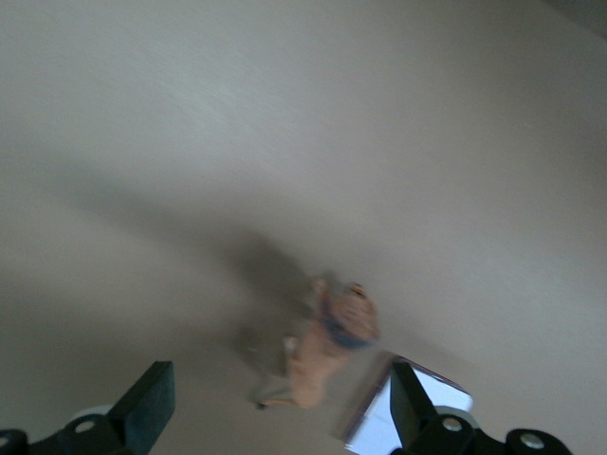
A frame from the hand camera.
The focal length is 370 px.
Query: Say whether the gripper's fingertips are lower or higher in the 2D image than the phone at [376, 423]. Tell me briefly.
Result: The gripper's fingertips are higher in the 2D image.
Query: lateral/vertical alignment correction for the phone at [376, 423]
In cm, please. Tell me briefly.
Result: 7 cm right and 11 cm down, roughly.
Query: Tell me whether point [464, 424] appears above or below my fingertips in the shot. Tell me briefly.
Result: In the shot, point [464, 424] is below the fingertips.
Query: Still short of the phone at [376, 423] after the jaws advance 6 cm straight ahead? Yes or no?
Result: yes
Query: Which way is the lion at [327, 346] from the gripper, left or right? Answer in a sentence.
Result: That's right.
